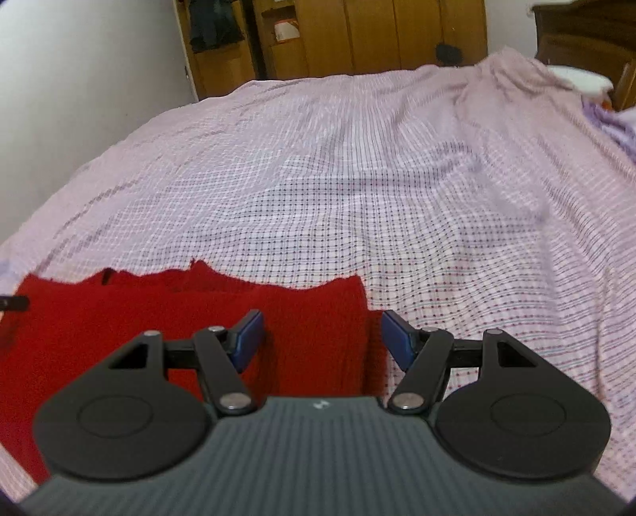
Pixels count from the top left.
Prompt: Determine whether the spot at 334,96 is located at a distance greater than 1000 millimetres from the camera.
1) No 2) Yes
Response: 1

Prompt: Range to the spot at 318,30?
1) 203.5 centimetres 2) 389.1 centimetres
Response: 1

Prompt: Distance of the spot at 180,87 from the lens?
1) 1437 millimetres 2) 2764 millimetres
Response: 2

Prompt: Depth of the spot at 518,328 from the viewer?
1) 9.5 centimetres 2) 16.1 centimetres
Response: 2

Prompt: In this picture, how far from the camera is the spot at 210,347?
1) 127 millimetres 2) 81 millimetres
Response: 2

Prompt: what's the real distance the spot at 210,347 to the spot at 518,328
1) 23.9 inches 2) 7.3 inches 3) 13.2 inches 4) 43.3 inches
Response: 2

